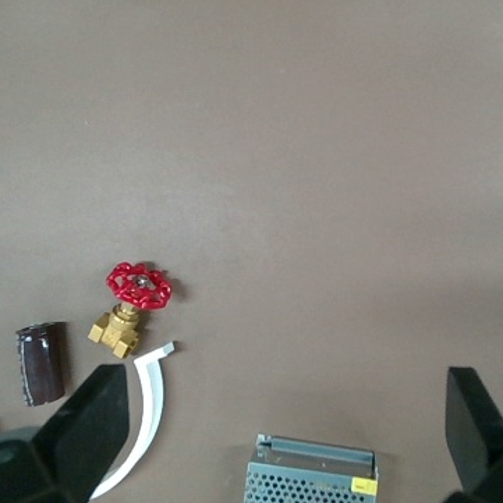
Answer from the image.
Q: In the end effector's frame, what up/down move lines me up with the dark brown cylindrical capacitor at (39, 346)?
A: Move 3.5 inches down.
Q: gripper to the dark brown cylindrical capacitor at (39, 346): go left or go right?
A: Left, no doubt.
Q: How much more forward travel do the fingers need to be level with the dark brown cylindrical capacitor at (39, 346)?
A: That'd be 10.5 inches.
